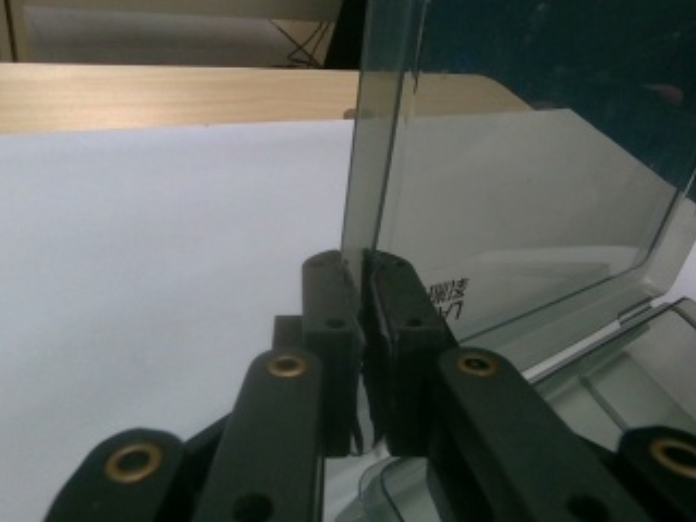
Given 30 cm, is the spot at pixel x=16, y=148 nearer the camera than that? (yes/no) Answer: Yes
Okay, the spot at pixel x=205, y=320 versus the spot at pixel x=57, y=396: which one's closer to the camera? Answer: Pretty sure it's the spot at pixel x=57, y=396.
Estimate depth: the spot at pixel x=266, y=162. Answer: It's roughly 25.5 cm from the lens.
